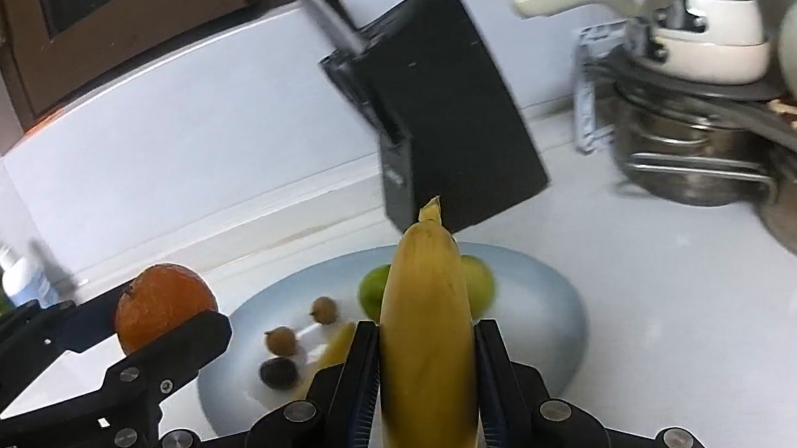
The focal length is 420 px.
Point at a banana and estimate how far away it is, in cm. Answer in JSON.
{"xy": [424, 329], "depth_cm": 10.4}
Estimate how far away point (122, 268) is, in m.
0.42
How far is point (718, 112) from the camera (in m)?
0.30
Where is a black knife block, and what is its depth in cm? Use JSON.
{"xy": [458, 141], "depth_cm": 37.5}
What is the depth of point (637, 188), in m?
0.43
